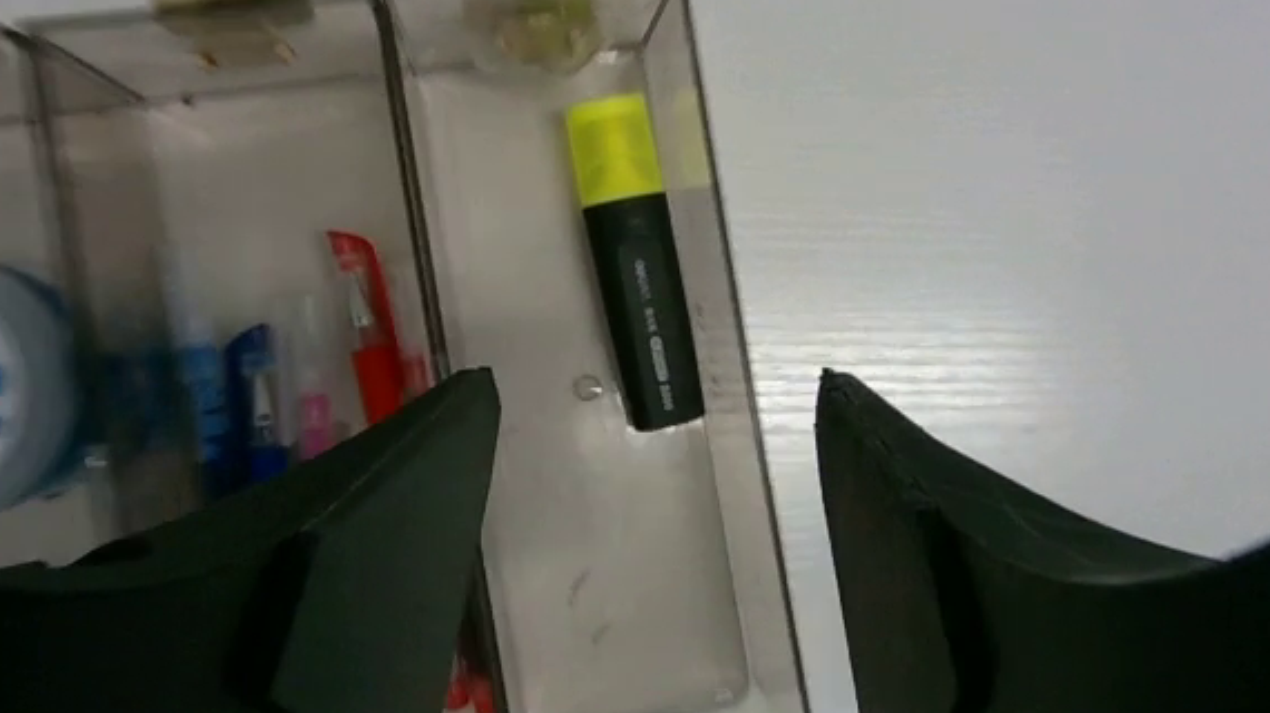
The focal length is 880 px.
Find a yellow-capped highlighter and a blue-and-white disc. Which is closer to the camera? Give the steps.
Yellow-capped highlighter: at (638, 266), depth ≈ 27.1 cm
Blue-and-white disc: at (1, 417), depth ≈ 18.8 cm
Depths: 18.8 < 27.1
Answer: blue-and-white disc
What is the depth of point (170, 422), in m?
0.248
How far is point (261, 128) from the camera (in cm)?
26.7
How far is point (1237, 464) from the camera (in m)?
0.326
